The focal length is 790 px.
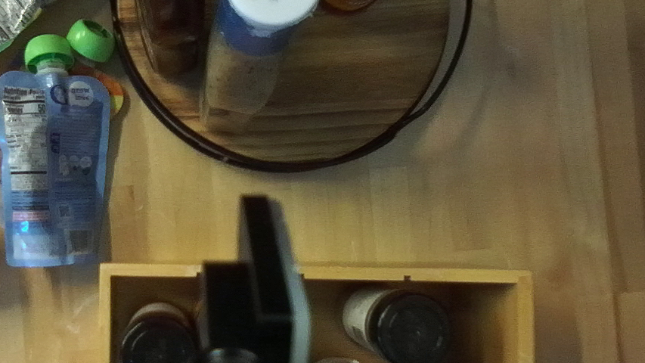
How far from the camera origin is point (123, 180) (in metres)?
0.544

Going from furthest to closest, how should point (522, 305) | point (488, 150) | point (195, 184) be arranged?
point (488, 150)
point (195, 184)
point (522, 305)

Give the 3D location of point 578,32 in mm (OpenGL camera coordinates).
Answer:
(180, 107, -620)

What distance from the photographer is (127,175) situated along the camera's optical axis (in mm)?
545

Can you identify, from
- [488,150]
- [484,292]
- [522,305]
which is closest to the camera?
[522,305]

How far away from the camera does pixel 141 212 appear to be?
21.47 inches

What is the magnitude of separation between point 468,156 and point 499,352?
0.493 ft

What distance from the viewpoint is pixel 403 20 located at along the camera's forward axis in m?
0.568

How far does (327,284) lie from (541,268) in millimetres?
160

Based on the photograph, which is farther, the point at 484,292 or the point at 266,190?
the point at 266,190

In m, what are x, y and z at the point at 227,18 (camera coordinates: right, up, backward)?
(-0.042, 0.072, -0.352)

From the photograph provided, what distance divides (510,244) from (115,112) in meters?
0.297

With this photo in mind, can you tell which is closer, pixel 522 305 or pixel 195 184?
pixel 522 305

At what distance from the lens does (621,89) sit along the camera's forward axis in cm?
62.4

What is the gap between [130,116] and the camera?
1.797 ft

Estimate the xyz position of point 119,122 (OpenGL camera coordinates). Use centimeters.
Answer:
(-14.2, 4.2, -54.5)

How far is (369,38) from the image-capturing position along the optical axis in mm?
561

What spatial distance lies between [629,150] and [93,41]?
0.391 m

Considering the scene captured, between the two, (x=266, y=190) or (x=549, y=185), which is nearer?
(x=266, y=190)

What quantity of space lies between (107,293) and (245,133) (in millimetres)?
142

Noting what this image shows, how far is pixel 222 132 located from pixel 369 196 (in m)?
0.118

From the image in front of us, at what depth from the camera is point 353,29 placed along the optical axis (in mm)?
559

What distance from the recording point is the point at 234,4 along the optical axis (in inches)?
13.15
